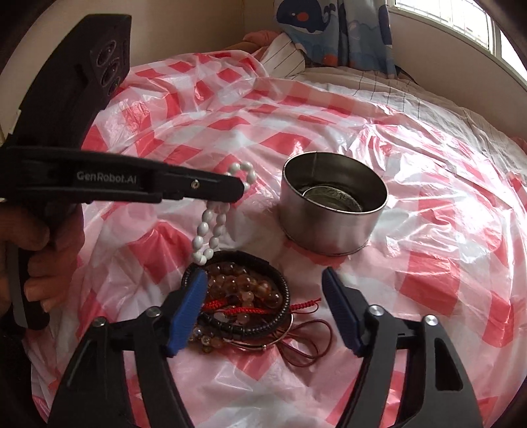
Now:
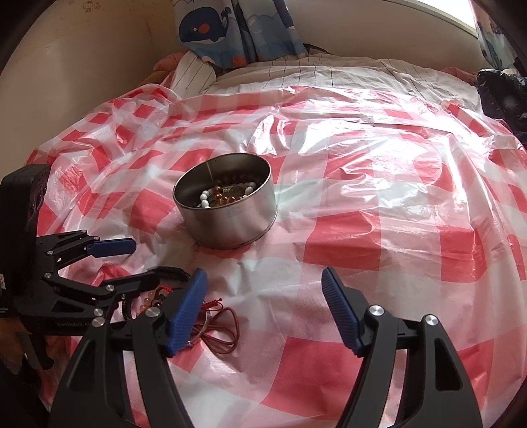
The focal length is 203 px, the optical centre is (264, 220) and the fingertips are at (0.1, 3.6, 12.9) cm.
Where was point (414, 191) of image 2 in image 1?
[482, 254]
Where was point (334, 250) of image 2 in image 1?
[425, 288]
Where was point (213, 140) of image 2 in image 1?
[309, 131]
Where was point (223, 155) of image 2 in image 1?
[330, 153]
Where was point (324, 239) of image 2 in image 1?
[419, 275]
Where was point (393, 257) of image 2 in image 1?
[462, 310]
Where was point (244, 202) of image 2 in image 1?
[362, 217]
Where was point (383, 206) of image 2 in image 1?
[463, 260]
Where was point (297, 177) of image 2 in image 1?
[393, 203]
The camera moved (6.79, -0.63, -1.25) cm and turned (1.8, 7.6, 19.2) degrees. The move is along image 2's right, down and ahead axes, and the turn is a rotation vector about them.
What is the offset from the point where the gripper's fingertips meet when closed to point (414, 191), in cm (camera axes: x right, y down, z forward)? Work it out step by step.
Match in image 1: (482, 254)
Lens distortion: too large to triangulate
Estimated depth ≈ 15.9 cm
Right of the camera ≈ 14.9 cm
Down from the camera ≈ -2.9 cm
From the fingertips = (right, down, depth) - fingertips = (14.9, -2.9, 15.9) - (0.1, 3.6, 12.9) = (14.8, -6.5, 3.0) cm
If I closed now, would that point be between the fingertips? no
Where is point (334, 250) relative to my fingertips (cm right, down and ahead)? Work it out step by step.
Match in image 1: (425, 288)
Lens distortion: too large to triangulate
Estimated depth ≈ 14.2 cm
Right of the camera ≈ 5.2 cm
Down from the camera ≈ 2.1 cm
From the fingertips = (right, down, depth) - fingertips = (5.2, 2.1, 14.2) - (0.1, 3.6, 12.9) = (5.1, -1.5, 1.3) cm
If I closed now, would that point be between the fingertips? no
